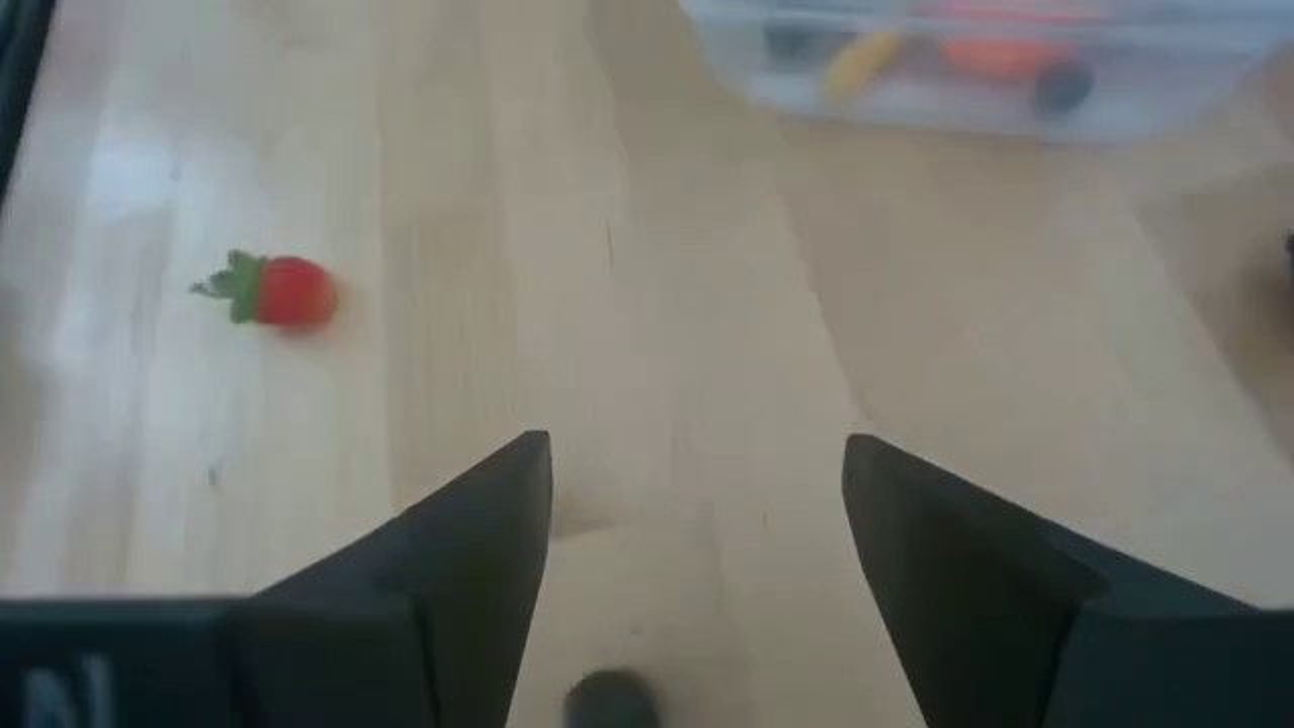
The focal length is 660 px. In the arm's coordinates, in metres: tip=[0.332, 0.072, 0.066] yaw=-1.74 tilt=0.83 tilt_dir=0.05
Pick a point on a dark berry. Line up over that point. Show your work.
Dark berry: at (607, 700)
Spot straight below the gripper: (753, 551)
Offset right in the picture: about -0.040 m
Offset up in the picture: about -0.037 m
Picture right, in the arm's axes = (cos(yaw), sin(yaw)) = (cos(-1.74), sin(-1.74)) = (-0.168, -0.986)
Picture up, in the arm's axes = (-sin(yaw), cos(yaw)) = (0.986, -0.168)
Move = offset right * picture right + offset up * picture up = -0.040 * (-0.168, -0.986) + (-0.037) * (0.986, -0.168) = (-0.030, 0.046) m
Goal = tip + move = (0.332, 0.072) + (-0.030, 0.046) = (0.302, 0.118) m
Distance to move = sqrt((-0.030)^2 + 0.046^2) = 0.055 m
Already lined up (within 0.02 m)? 0.055 >= 0.02, so no
